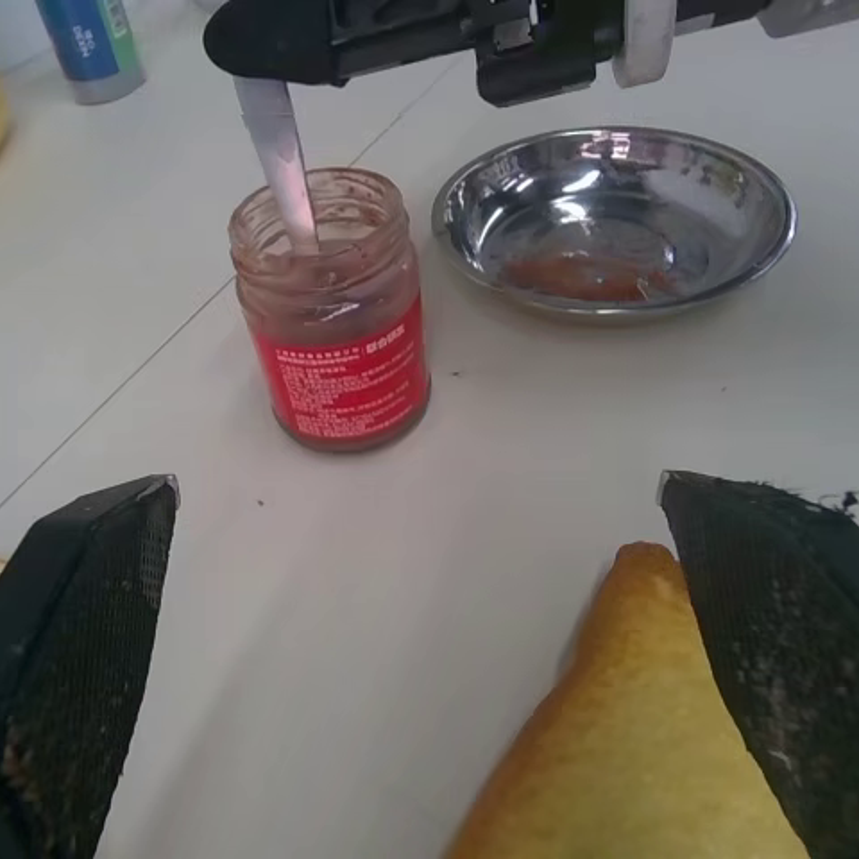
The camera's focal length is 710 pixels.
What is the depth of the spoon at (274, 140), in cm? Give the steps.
True size: about 4.7 cm
Opposite edges: (259, 79), (302, 251)
Apparent size = sqrt((302 - 259)^2 + (251 - 79)^2) = 177 px
Depth = focal length * true size / apparent size = 710 * 4.7 / 177 = 18.9 cm
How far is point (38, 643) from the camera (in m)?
0.062
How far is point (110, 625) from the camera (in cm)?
7.6
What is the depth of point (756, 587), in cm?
7.8
